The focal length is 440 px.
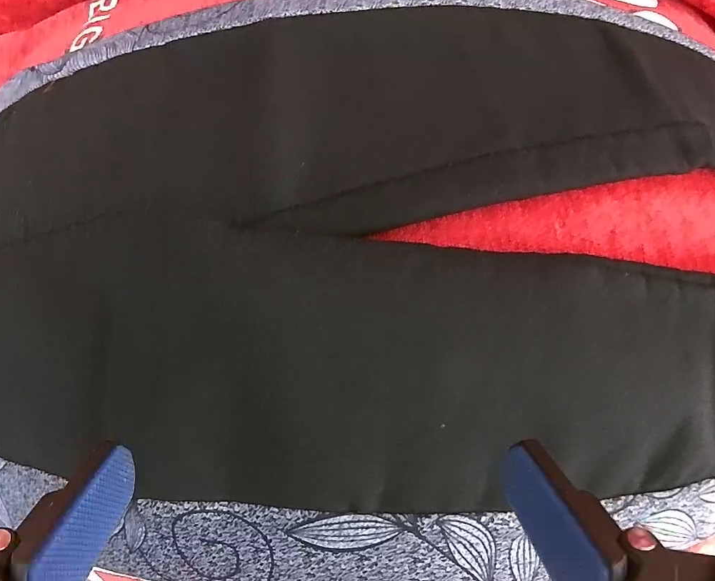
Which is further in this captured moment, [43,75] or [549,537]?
[43,75]

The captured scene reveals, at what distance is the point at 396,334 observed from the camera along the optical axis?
0.168 meters

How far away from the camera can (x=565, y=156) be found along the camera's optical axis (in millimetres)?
202

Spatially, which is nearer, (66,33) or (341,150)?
(341,150)

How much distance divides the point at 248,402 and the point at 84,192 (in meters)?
0.159

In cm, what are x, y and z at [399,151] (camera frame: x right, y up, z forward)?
(2.1, 6.7, 20.5)

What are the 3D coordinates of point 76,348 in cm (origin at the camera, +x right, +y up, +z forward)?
(-12.8, -2.5, 17.1)

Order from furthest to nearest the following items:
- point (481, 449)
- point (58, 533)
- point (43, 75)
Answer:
1. point (43, 75)
2. point (481, 449)
3. point (58, 533)

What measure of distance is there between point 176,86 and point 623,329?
0.274 m

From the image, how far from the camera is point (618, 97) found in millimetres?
214

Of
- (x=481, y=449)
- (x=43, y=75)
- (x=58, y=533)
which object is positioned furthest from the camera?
(x=43, y=75)

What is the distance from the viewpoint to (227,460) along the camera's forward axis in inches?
6.62

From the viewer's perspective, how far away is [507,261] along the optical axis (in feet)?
0.589

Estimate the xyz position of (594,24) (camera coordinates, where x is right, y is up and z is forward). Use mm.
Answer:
(174, 192, 240)

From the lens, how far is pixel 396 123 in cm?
21.0

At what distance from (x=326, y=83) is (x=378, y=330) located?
13.9cm

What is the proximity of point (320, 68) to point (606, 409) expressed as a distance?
225mm

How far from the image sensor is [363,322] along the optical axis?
16.8 cm

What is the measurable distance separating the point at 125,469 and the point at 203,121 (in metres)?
0.188

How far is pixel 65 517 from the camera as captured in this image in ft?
0.210

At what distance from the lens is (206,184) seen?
0.206 meters

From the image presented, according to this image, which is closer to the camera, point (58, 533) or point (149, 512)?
point (58, 533)

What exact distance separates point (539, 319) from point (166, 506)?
0.186m
